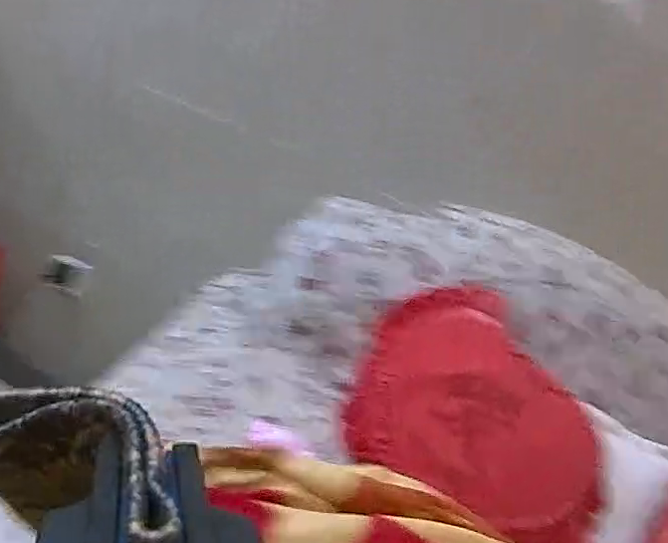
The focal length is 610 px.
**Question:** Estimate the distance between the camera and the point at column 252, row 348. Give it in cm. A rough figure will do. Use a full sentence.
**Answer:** The z-distance from the camera to the point at column 252, row 348 is 93 cm.

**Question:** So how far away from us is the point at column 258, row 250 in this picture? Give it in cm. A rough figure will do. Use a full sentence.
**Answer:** The point at column 258, row 250 lies at roughly 122 cm from the camera.

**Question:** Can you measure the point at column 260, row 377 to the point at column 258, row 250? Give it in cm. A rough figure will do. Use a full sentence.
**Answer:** The vector from the point at column 260, row 377 to the point at column 258, row 250 has a length of 40 cm.

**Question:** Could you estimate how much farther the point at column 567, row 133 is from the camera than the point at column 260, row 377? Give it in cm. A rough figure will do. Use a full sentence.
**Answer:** The point at column 567, row 133 is farther from the camera than the point at column 260, row 377 by 27 cm.

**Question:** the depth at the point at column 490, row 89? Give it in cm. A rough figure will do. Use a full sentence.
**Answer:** Along the camera's viewing axis, the point at column 490, row 89 is 113 cm out.

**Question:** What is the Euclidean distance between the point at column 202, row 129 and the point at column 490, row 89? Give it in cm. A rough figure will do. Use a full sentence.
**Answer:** Measured point to point, the point at column 202, row 129 and the point at column 490, row 89 are 58 cm apart.

